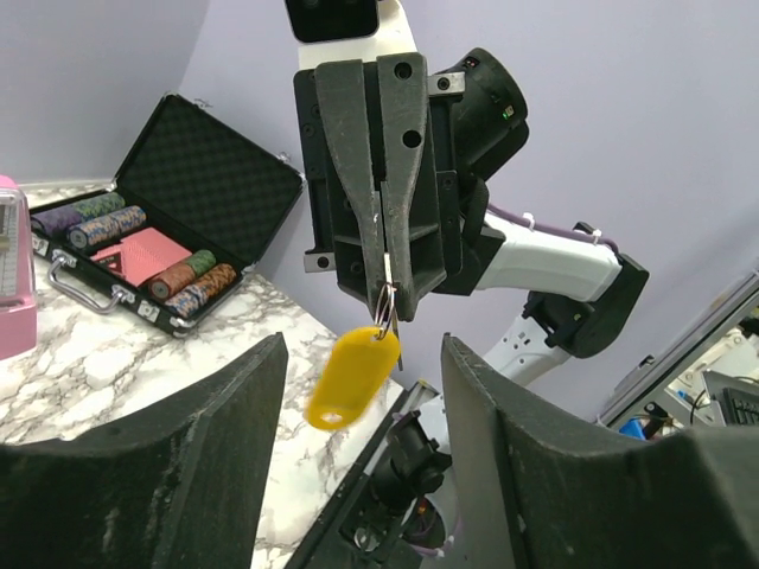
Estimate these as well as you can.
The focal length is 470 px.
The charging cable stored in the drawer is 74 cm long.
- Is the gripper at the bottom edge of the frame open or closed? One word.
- Open
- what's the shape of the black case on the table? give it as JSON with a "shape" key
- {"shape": "rectangular"}
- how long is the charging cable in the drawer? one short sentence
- The charging cable is 74 cm long.
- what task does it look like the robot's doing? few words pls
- passing a yellow-tagged item between arms
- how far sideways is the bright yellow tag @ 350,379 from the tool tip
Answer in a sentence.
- Measured sideways from the fingers, the position of the bright yellow tag @ 350,379 is 4 millimetres left.
